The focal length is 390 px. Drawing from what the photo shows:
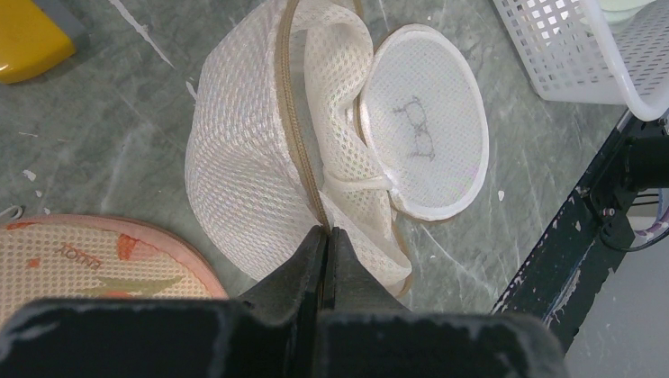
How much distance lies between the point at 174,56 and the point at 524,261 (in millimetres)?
365

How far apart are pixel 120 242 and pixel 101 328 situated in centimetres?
20.2

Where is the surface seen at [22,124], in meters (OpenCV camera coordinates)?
(-0.171, -0.035, 0.217)

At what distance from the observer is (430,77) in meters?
0.343

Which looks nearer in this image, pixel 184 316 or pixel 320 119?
pixel 184 316

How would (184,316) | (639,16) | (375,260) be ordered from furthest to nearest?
(639,16) → (375,260) → (184,316)

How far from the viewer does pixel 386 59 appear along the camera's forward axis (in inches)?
12.61

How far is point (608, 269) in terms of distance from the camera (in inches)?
17.63

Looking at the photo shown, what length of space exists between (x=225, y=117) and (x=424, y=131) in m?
0.220

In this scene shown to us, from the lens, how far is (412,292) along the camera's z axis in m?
0.328

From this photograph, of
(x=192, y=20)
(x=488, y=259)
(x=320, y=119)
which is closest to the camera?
(x=320, y=119)

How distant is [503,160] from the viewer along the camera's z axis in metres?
0.382

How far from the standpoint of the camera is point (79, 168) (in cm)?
22.7

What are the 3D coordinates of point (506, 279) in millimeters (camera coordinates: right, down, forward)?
(171, 90, 378)

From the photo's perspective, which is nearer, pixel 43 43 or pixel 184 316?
pixel 184 316

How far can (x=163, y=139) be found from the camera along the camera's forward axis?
9.74 inches

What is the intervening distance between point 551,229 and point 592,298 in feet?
0.344

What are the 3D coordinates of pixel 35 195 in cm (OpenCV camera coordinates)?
(-16.5, 0.4, 21.8)

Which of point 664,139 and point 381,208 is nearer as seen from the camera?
point 381,208

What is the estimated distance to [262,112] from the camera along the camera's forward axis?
0.143 meters

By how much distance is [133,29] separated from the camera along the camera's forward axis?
24.2 cm

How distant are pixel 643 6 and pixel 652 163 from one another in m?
0.179
